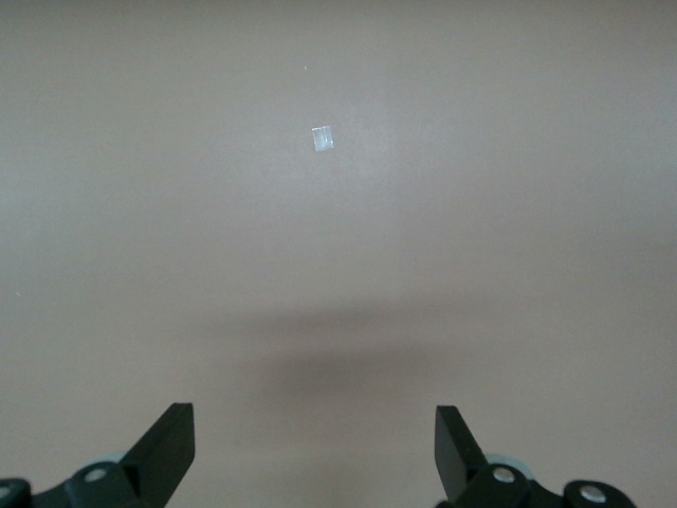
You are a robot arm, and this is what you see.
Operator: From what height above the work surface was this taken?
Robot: 543mm
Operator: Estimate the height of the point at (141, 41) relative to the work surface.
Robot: 0mm
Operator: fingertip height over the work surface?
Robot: 389mm
